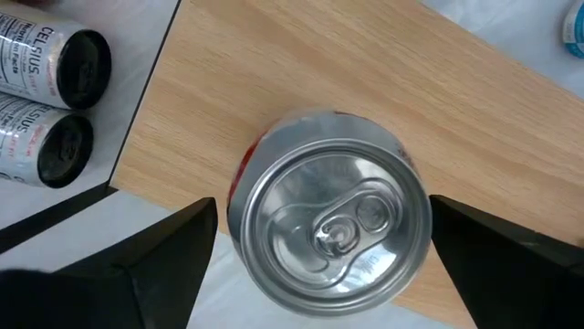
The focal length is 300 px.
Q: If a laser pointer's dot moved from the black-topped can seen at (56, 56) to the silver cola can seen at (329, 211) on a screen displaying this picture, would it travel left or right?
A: right
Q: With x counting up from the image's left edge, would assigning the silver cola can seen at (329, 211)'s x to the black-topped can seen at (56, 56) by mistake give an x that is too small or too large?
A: too large
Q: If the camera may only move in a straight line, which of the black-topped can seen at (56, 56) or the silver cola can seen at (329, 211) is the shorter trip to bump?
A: the silver cola can
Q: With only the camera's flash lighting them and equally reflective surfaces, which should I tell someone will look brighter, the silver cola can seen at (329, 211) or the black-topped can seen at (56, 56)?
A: the silver cola can
